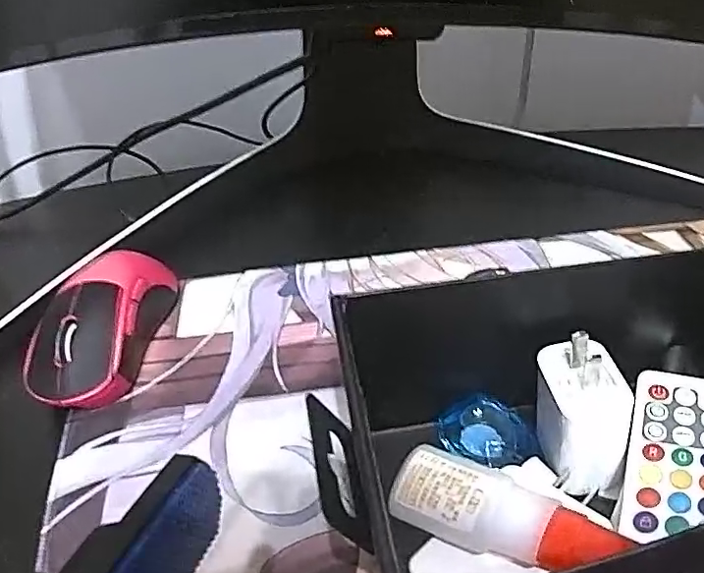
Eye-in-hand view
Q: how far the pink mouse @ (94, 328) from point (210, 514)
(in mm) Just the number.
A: 184
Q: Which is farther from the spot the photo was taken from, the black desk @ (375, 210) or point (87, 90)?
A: point (87, 90)
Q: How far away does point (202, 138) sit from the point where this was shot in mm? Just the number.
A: 486
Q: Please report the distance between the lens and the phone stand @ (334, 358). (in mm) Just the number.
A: Not in the image.
